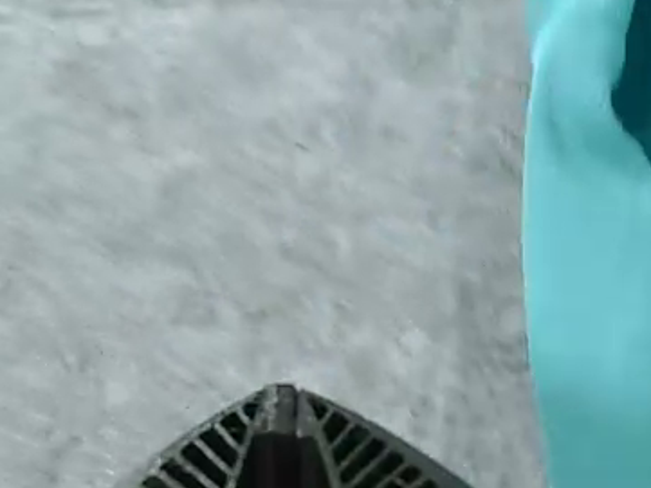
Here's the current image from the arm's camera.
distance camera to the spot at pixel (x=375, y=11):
21.8 centimeters.
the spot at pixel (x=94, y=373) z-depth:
21.7 centimeters.
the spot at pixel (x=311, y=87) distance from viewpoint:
21.9 centimeters.
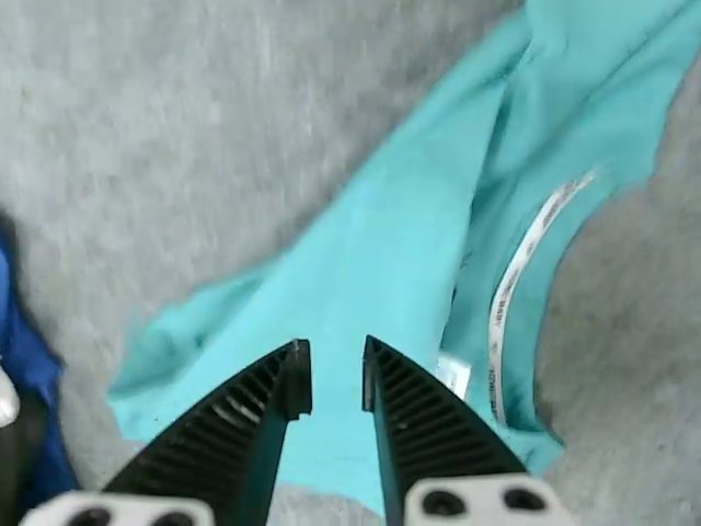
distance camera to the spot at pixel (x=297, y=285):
19.7 centimeters.
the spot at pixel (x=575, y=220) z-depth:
20.6 centimeters.
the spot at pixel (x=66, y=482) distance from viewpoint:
24.7 centimeters.
